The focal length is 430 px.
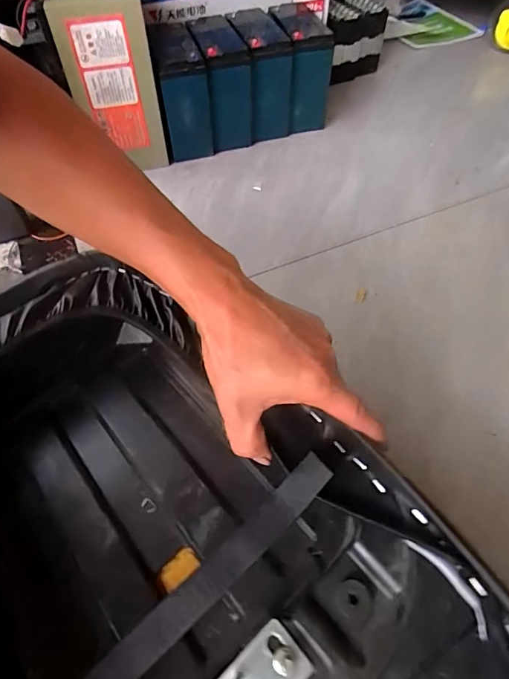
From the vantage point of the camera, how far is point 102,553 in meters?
0.32

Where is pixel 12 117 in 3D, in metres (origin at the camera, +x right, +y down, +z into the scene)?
(-0.146, -0.134, 0.249)

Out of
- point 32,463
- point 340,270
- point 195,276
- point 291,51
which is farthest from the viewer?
point 291,51

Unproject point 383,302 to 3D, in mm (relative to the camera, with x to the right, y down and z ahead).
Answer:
(174, -51, 583)

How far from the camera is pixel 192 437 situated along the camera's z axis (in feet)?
1.17

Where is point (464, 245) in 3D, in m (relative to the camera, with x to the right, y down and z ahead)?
(0.307, -0.139, 0.628)

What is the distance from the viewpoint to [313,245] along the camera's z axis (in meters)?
0.65

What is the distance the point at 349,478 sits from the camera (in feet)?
0.98

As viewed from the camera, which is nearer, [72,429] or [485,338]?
[72,429]

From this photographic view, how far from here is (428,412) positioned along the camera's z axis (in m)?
0.51

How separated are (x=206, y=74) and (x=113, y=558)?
0.68 metres

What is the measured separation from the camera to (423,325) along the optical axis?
22.09 inches

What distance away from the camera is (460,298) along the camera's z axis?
0.58 m

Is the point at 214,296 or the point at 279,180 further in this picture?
the point at 279,180

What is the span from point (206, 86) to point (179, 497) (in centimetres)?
64.6

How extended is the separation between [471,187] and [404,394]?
0.43 meters

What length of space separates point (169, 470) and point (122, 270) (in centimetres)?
17.6

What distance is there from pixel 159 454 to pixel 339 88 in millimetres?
919

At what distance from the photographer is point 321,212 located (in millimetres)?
682

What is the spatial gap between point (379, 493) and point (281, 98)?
0.69 meters

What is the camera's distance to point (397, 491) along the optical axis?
28.3 cm

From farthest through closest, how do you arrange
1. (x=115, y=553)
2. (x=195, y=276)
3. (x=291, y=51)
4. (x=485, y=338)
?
(x=291, y=51) > (x=485, y=338) > (x=115, y=553) > (x=195, y=276)

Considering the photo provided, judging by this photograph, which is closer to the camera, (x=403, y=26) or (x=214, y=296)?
(x=214, y=296)
